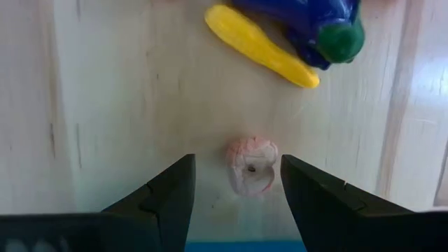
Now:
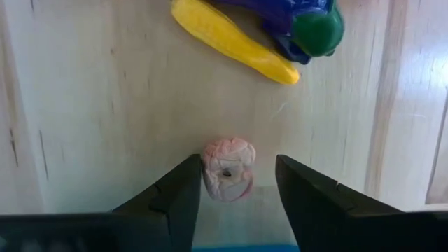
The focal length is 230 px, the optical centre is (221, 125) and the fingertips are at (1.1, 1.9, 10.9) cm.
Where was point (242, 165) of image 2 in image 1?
[266, 161]
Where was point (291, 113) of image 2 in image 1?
[310, 115]
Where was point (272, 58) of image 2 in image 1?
[295, 64]
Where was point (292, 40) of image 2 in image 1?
[314, 48]
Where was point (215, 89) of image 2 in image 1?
[241, 91]
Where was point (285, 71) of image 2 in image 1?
[307, 76]
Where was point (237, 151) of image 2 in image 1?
[261, 148]
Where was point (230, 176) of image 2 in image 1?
[254, 171]
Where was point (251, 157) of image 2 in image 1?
[274, 154]
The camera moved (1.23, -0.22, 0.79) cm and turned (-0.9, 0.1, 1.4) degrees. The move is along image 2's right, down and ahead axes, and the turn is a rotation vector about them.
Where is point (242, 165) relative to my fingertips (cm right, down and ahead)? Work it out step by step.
Match in image 1: (266, 161)
Lens distortion: small
Without the rotation = (266, 161) rotated by (0.9, -0.1, -1.4) degrees = (266, 156)
Parallax in x = 266 - 242 = 24 px
Pixels from centre = 266 - 221 = 45 px
Depth = (focal length * move right - pixels from centre * move ahead) / parallax = (230 * 1.23 - 45 * 0.79) / 24 = (282.9 - 35.55) / 24 = 247.35 / 24 = 10.3 cm
Right of the camera = (x - centre x) * depth / focal length = (242 - 221) * 10.3 / 230 = 0.9 cm
Down from the camera = (y - centre y) * depth / focal length = (165 - 125) * 10.3 / 230 = 1.8 cm
Offset = (right, down, depth) - fingertips = (0.9, 1.8, 10.3) - (1.1, 1.9, 10.9) = (-0.2, -0.1, -0.6) cm
Would the fingertips close on that exact spot? yes
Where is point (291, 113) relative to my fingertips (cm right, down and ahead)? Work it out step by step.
Match in image 1: (310, 115)
Lens distortion: small
Without the rotation = (310, 115) rotated by (0.9, -0.1, -1.4) degrees = (309, 109)
Parallax in x = 309 - 291 = 18 px
Pixels from centre = 309 - 221 = 88 px
Depth = (focal length * move right - pixels from centre * move ahead) / parallax = (230 * 1.23 - 88 * 0.79) / 18 = (282.9 - 69.52) / 18 = 213.38 / 18 = 11.9 cm
Right of the camera = (x - centre x) * depth / focal length = (291 - 221) * 11.9 / 230 = 3.6 cm
Down from the camera = (y - centre y) * depth / focal length = (113 - 125) * 11.9 / 230 = -0.6 cm
Offset = (right, down, depth) - fingertips = (3.6, -0.6, 11.9) - (1.1, 1.9, 10.9) = (2.5, -2.5, 1.0) cm
Would the fingertips close on that exact spot? no
